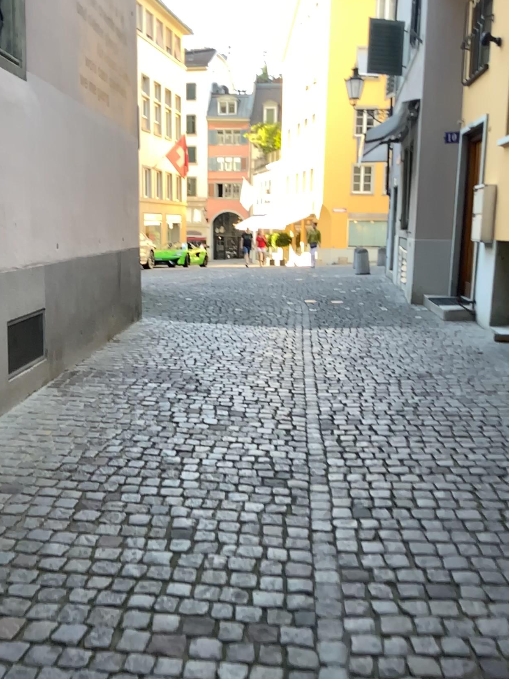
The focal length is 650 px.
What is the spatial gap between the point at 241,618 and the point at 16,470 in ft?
5.30

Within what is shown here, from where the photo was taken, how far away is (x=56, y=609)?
2144 millimetres

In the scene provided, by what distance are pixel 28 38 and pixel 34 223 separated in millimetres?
1175

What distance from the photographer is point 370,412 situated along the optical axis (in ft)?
14.8

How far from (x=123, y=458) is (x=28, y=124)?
2.25 meters

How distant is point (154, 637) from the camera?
6.67 ft

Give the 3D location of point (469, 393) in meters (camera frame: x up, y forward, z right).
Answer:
(-0.40, 4.90, 1.61)

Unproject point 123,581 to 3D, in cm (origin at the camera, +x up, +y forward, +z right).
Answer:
(-85, 233, -46)

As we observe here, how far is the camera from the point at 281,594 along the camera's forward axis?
2316mm

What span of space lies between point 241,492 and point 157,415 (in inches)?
52.3

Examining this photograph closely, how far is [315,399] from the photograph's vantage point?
4.80 metres

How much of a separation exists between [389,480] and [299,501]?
1.77ft

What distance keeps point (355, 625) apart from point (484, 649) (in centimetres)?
40

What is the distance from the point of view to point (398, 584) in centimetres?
238

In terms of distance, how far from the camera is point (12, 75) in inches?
152

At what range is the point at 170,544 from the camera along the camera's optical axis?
2.62 m

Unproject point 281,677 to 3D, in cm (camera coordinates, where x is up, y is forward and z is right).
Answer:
(-95, 188, 8)

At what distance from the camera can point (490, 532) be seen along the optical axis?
9.04 feet
